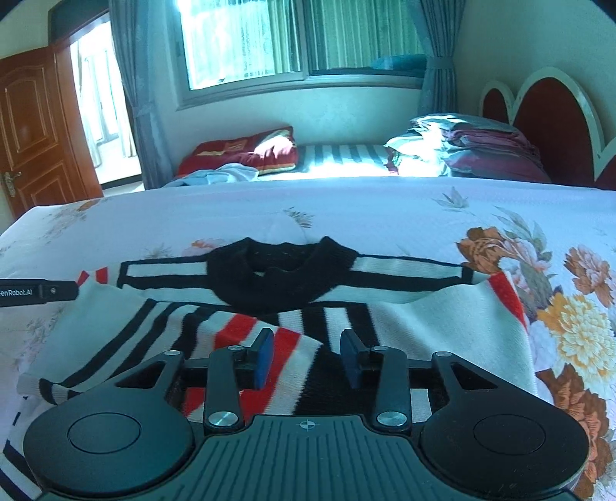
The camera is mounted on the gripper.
What's the z-distance of the floral bed at [270, 207] from the camera?
Answer:
40.4cm
Report the point-to-point distance between the striped knit sweater at [404, 320] and the point at [316, 22].
Answer:
197.6cm
Between the floral bed at [270, 207] and the point at [508, 108], what's the distance?
Answer:
156.0cm
I need to know which is nearer the camera, the striped knit sweater at [404, 320] or the point at [334, 258].
Answer:
The striped knit sweater at [404, 320]
Judging by depth only, is the point at [330, 26] nearer to the viewer than the point at [178, 197]?
Answer:
No
